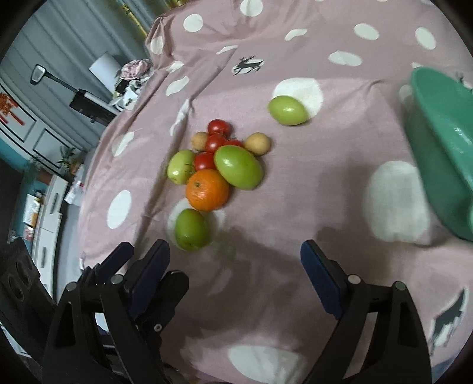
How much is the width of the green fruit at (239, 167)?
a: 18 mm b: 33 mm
b
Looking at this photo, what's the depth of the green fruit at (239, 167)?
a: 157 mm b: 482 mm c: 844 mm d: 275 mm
a
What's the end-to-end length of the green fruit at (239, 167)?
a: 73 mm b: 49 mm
b
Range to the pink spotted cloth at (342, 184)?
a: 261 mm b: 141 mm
b
